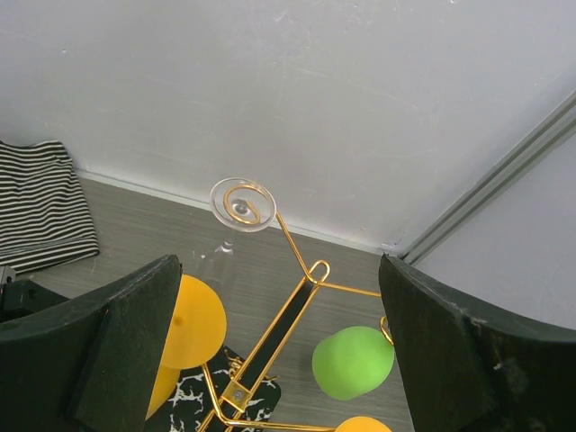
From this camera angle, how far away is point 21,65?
52.8cm

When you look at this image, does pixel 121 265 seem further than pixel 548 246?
Yes

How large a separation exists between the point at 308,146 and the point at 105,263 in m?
0.388

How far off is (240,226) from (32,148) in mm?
506

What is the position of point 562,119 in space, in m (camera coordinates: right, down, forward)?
(0.395, -0.143, 0.495)

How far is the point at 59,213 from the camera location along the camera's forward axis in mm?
590

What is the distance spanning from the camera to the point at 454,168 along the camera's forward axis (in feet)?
2.002

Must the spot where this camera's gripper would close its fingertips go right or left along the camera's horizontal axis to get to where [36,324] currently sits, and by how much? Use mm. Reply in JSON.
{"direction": "left", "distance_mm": 51}

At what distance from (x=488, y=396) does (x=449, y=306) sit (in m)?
0.023

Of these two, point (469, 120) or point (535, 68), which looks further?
point (469, 120)

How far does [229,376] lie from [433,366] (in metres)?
0.476

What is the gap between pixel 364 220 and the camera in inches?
28.89

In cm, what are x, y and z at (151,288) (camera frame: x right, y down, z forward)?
(-4.4, 2.3, 11.8)

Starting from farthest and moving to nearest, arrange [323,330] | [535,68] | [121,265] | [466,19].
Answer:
[323,330], [121,265], [535,68], [466,19]

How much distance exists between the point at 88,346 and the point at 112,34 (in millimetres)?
528

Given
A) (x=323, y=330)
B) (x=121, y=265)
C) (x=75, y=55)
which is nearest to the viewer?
(x=75, y=55)

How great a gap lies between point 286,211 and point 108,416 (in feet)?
2.133

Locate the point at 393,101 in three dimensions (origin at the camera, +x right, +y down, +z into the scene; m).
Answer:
(0.164, -0.176, 0.521)

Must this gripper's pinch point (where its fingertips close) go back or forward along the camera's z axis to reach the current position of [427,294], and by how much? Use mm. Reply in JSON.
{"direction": "back", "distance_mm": 51}

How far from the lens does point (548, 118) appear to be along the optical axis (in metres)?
0.514

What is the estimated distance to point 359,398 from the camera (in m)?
0.575

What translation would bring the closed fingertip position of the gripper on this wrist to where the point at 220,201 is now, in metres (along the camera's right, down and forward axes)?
(-0.062, -0.037, 0.211)

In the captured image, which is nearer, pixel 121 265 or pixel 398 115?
pixel 398 115

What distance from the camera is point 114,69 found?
1.714ft

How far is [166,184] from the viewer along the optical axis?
2.298 ft

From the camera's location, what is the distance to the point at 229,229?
694 mm

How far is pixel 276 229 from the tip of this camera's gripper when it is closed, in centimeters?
57.9
